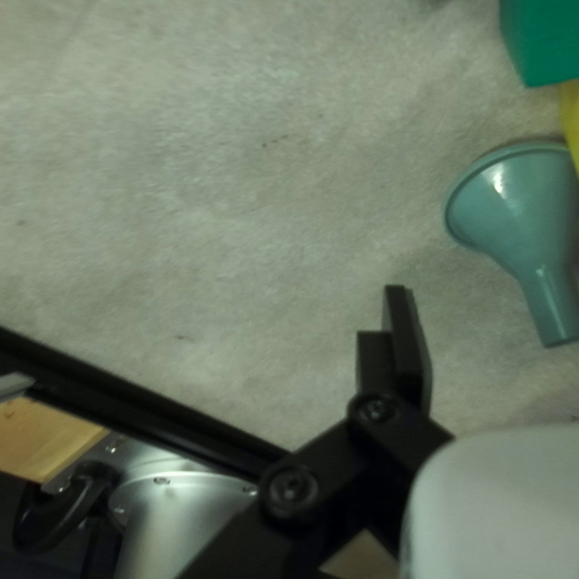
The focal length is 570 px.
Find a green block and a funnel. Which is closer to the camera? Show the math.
Green block: pixel (574, 39), depth ≈ 14.1 cm
Funnel: pixel (517, 201), depth ≈ 19.5 cm
Depths: 14.1 < 19.5
Closer to the camera: green block
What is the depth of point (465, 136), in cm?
19.7
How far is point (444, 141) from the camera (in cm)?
19.8
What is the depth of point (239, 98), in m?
0.19
